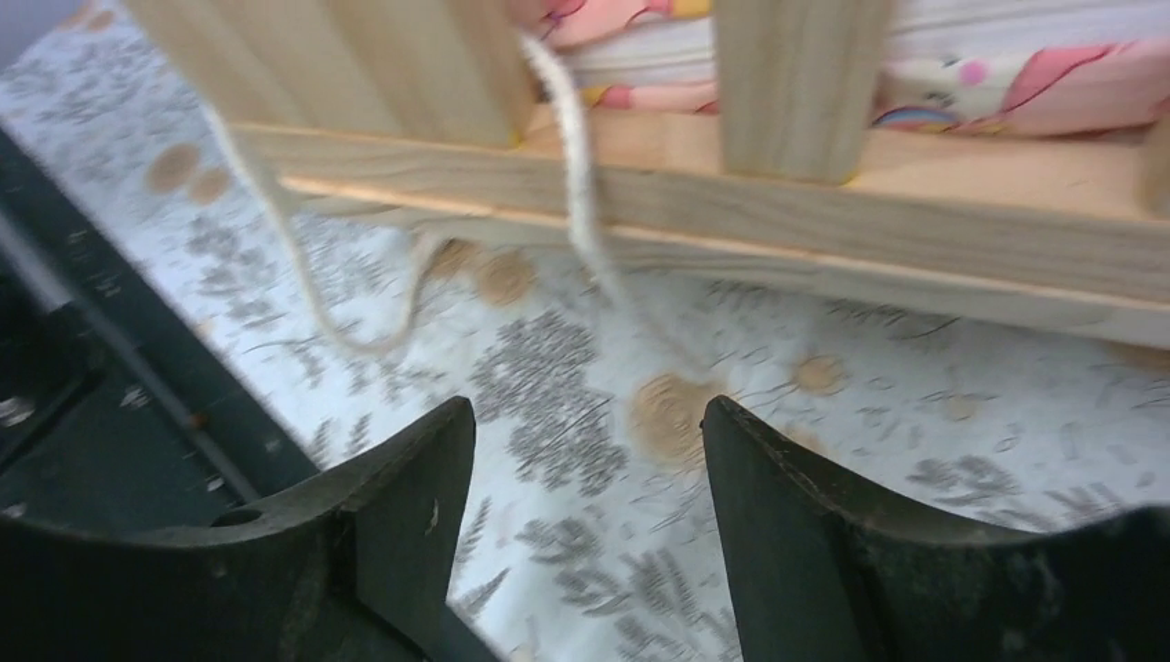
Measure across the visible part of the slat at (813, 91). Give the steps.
Actual span ≈ 2.5 cm
Edge pixels: (720, 91), (874, 91)
Span in the image = 874 - 720 = 154 px
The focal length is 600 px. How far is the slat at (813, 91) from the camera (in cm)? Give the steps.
Depth = focal length * actual span / span in the image = 600 * 2.5 / 154 = 9.7 cm
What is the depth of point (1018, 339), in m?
0.215
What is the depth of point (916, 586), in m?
0.052
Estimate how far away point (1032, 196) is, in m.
0.107
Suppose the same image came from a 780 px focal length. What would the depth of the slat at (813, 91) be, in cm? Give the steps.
Depth = focal length * actual span / span in the image = 780 * 2.5 / 154 = 12.7 cm
